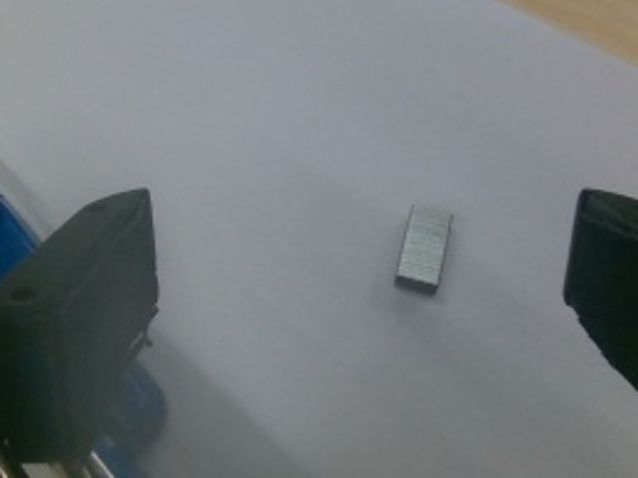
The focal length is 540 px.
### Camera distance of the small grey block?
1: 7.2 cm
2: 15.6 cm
2

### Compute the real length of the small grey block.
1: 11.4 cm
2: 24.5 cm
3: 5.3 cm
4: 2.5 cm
4

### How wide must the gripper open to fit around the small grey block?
1.1 cm

